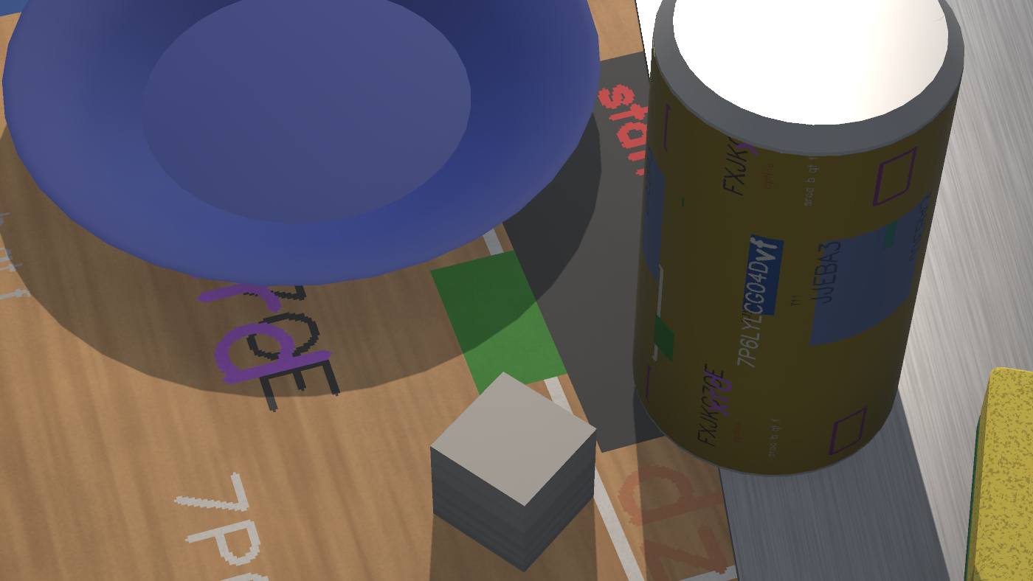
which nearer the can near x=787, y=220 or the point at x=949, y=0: can near x=787, y=220
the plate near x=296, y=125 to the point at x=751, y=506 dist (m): 0.171
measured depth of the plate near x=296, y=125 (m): 0.644
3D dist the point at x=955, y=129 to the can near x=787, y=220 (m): 0.166
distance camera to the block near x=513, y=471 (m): 0.541
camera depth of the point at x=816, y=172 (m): 0.483
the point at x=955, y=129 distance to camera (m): 0.646
